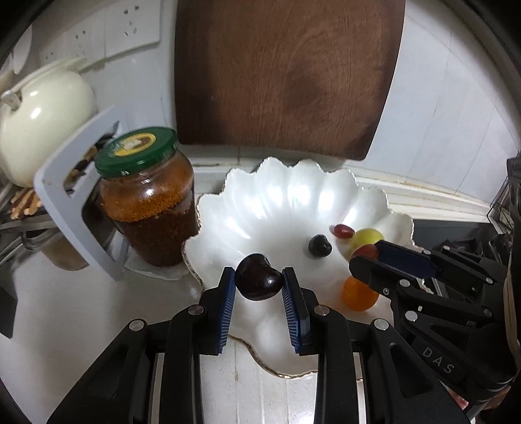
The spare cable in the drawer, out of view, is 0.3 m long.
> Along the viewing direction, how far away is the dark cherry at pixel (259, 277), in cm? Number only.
11.0
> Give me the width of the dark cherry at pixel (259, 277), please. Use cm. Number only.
2.8
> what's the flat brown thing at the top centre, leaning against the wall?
It looks like a wooden cutting board.
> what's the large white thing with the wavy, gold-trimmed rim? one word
Bowl
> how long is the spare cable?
0.3 m
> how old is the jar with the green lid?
Can't tell the jar's age from the photo.
